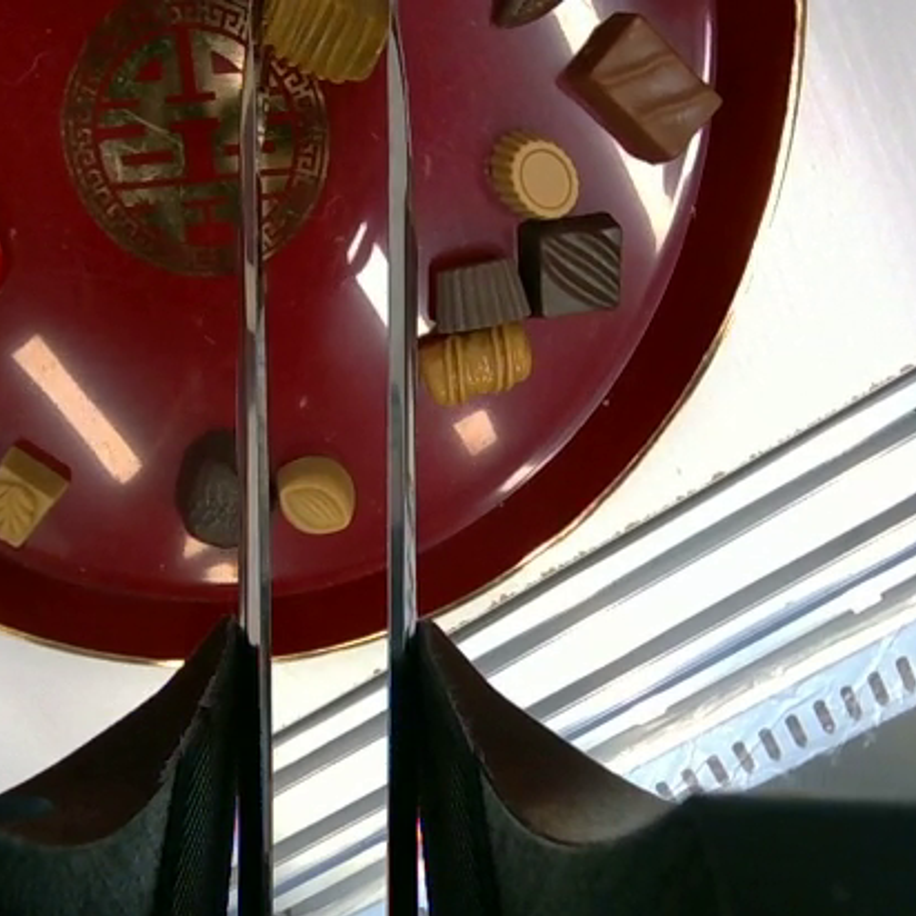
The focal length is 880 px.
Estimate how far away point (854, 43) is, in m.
0.23
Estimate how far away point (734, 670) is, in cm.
32.0
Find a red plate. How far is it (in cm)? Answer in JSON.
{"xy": [101, 361], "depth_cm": 25.3}
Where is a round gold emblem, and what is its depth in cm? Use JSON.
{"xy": [154, 87], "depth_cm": 22.3}
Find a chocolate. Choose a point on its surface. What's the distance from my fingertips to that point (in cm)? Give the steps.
Where the fingertips would meet: at (327, 645), depth ≈ 14.9 cm
Chocolate: at (628, 76), depth ≈ 21.7 cm
Forward = object depth − fingertip depth = 21.7 − 14.9 = 6.8 cm
Right of the fingertips ≈ 7.4 cm
Down from the fingertips ≈ -13.4 cm
Total distance = √(forward² + right² + down²) = √(6.8² + 7.4² + (-13.4)²) = 16.7 cm
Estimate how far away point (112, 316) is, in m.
0.25
